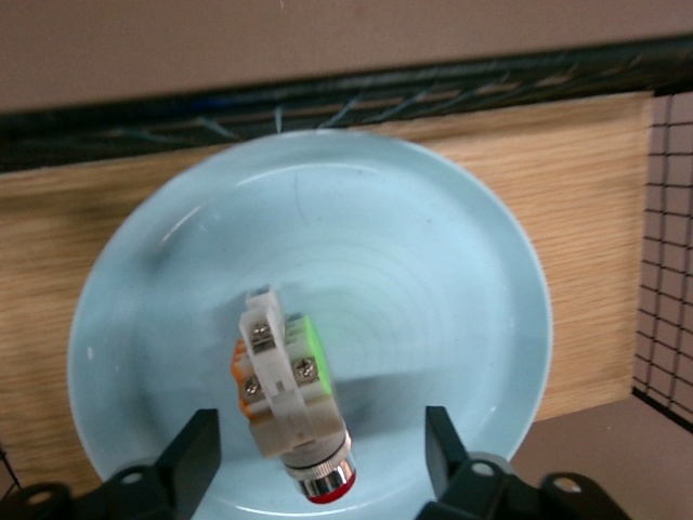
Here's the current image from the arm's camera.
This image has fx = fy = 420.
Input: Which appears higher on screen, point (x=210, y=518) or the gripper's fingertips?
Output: the gripper's fingertips
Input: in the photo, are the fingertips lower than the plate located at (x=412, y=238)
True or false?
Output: true
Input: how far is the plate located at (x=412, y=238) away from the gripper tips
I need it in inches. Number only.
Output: 3
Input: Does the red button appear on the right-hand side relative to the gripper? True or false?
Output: false
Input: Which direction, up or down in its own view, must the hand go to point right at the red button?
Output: up
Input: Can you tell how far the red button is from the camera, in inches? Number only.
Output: 6
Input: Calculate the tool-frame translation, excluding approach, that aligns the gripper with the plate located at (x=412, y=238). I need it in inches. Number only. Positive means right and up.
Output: (1, 3)
